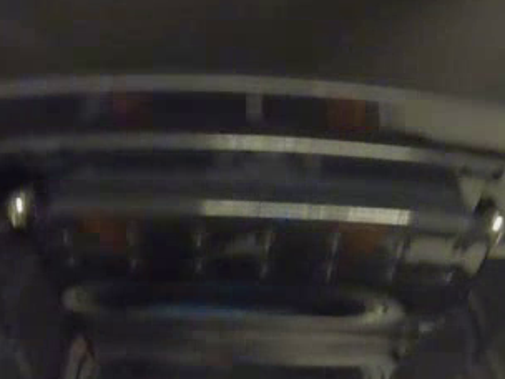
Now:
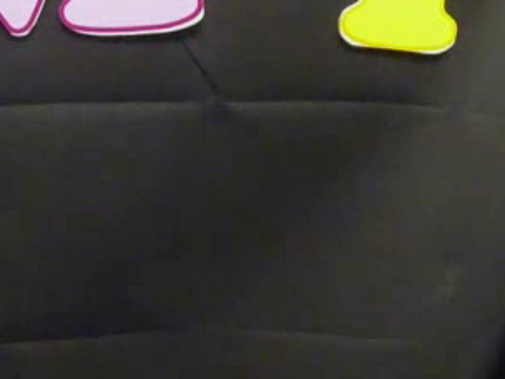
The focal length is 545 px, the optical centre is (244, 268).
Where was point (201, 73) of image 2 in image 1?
out of view
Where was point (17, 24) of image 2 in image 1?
out of view
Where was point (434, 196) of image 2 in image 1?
[497, 56]
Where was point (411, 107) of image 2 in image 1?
out of view
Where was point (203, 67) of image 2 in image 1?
out of view
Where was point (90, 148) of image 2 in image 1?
out of view
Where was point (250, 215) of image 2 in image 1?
[300, 48]
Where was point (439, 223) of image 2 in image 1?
[499, 85]
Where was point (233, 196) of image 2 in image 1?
[284, 27]
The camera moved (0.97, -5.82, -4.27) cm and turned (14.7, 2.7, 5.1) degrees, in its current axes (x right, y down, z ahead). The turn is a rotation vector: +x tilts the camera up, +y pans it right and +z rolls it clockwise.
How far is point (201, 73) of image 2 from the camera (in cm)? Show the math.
Same point in image 1: out of view, so can't triangulate
Estimated depth ≈ 55.7 cm
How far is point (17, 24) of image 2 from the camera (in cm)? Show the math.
Same point in image 1: out of view, so can't triangulate
Estimated depth ≈ 48.9 cm
